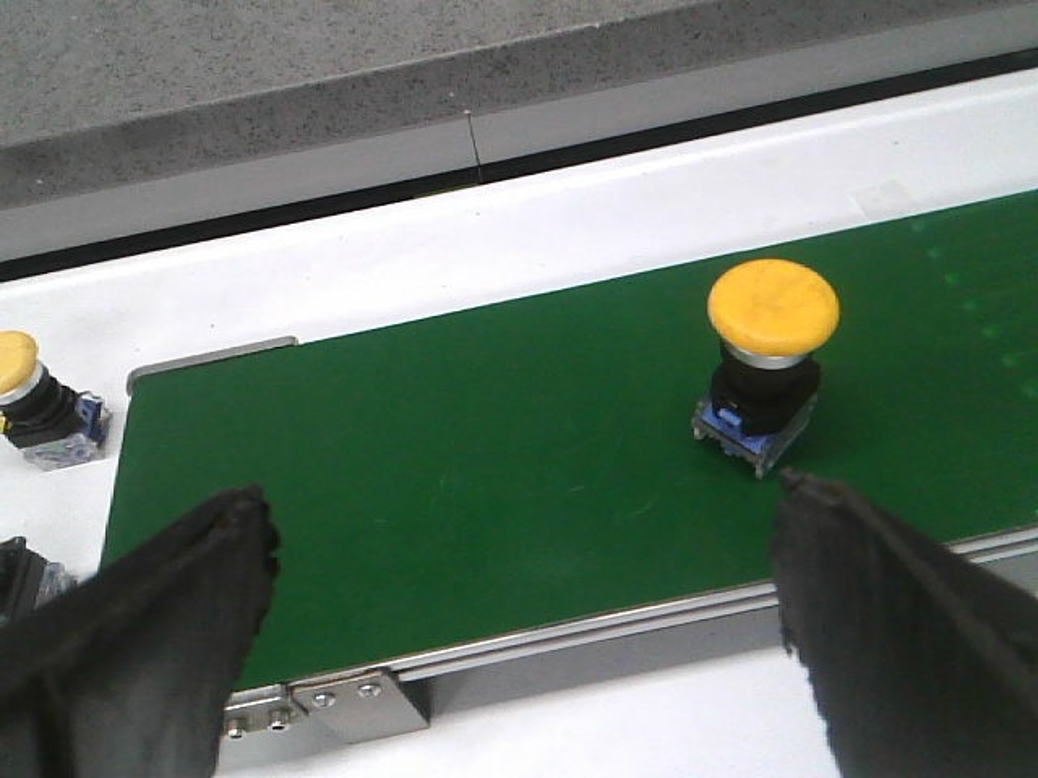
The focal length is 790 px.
Would you mind estimating how wide the yellow button at column 769, row 307 is?
Answer:
1.5in
Tell which is farther away: the yellow button at column 769, row 307 or the metal bracket at column 365, row 705.
Answer:
the metal bracket
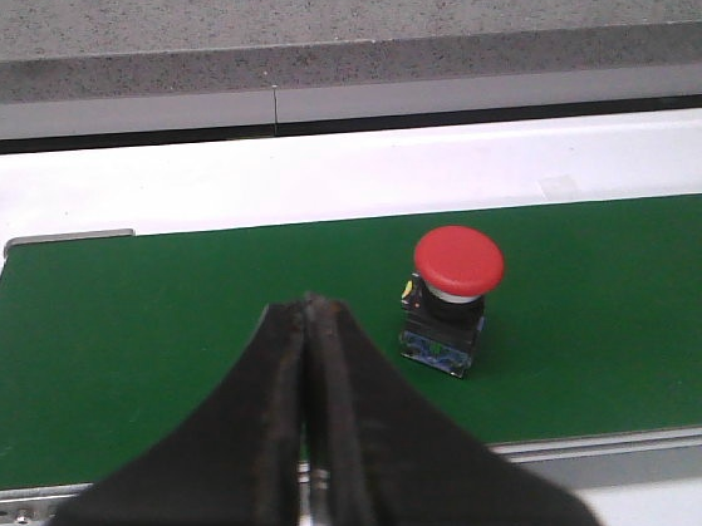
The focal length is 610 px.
Would you mind estimating how wide the red button at column 457, row 260 is?
Answer:
1.5in
Tell which is farther away: the green conveyor belt at column 112, row 333 or the red button at column 457, row 260.
Answer:
the green conveyor belt
